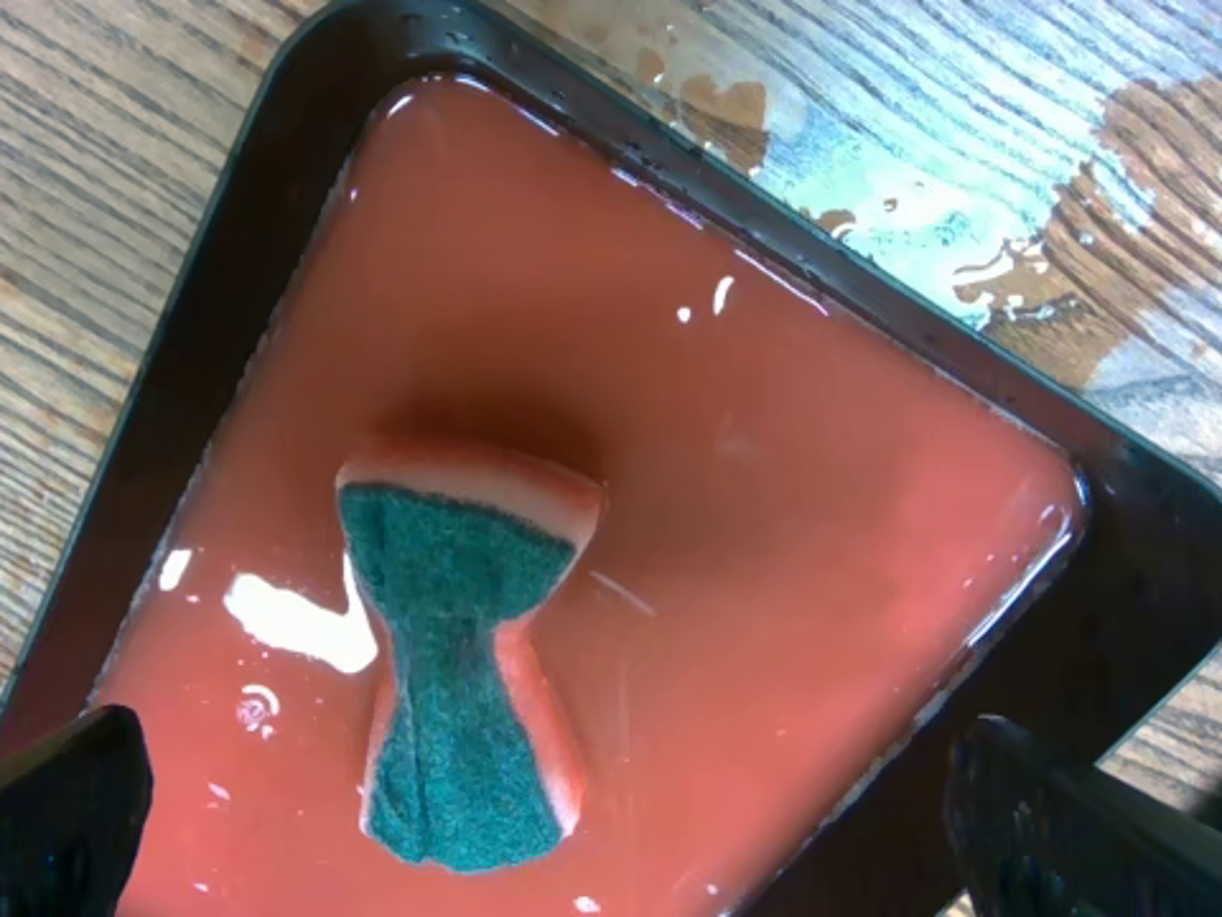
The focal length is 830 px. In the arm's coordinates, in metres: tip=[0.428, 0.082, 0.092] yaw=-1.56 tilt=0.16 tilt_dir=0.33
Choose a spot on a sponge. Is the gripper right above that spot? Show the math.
Sponge: at (472, 520)
Going straight down, the gripper lands at: (564, 530)
Error right in the image ≈ -0.018 m
Error up in the image ≈ 0.002 m
Image right, in the arm's axes = (cos(yaw), sin(yaw)) = (cos(-1.56), sin(-1.56)) = (0.011, -1.000)
Image up, in the arm's axes = (-sin(yaw), cos(yaw)) = (1.000, 0.011)
Move = error right × image right + error up × image up = -0.018 × (0.011, -1.000) + 0.002 × (1.000, 0.011) = (0.002, 0.018) m
New position = tip + move = (0.428, 0.082) + (0.002, 0.018) = (0.430, 0.100) m
Length of the move = √(0.002² + 0.018²) = 0.018 m
Lined up (within 0.02 m)? 0.018 < 0.02, so yes
